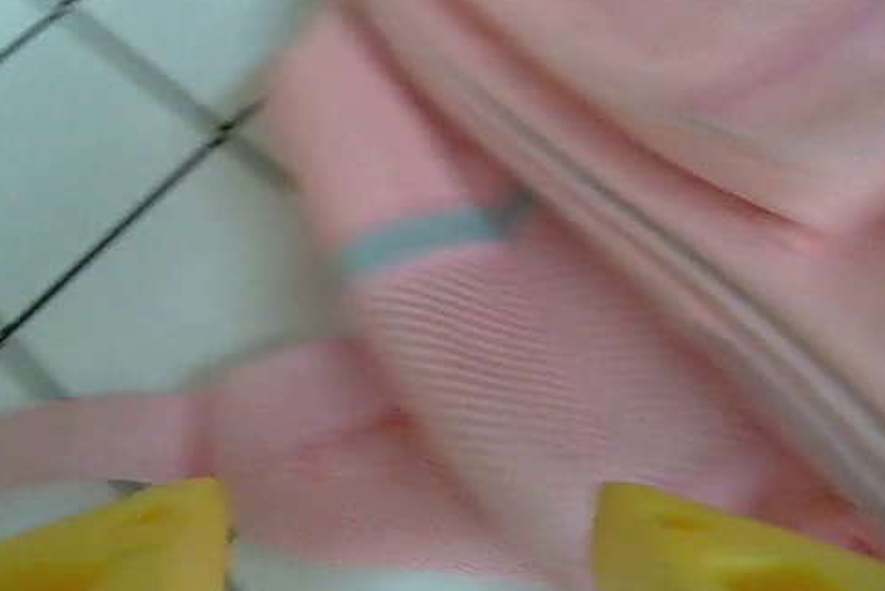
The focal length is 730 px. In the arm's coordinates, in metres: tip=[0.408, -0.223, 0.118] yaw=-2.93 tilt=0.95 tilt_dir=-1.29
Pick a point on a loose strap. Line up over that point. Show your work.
Loose strap: at (0, 443)
Going straight down, the gripper lands at: (443, 574)
Offset right in the picture: about -0.132 m
Offset up in the picture: about 0.037 m
Picture right, in the arm's axes = (cos(yaw), sin(yaw)) = (cos(-2.93), sin(-2.93)) = (-0.978, -0.210)
Picture up, in the arm's axes = (-sin(yaw), cos(yaw)) = (0.210, -0.978)
Move = offset right * picture right + offset up * picture up = -0.132 * (-0.978, -0.210) + 0.037 * (0.210, -0.978) = (0.137, -0.008) m
Goal = tip + move = (0.408, -0.223) + (0.137, -0.008) = (0.545, -0.231) m
Length of the move = sqrt(0.137^2 + (-0.008)^2) = 0.137 m
Lined up to begin with (within 0.02 m)? 0.137 >= 0.02, so no
